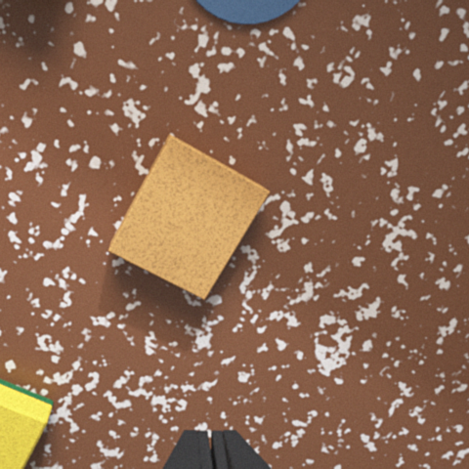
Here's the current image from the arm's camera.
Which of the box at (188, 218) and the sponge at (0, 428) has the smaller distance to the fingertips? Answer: The box
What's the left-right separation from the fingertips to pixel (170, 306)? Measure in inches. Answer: Left by 0.2 inches
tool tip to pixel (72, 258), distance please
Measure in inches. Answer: 11.3 inches
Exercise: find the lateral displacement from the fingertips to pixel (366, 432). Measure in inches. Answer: Right by 6.7 inches
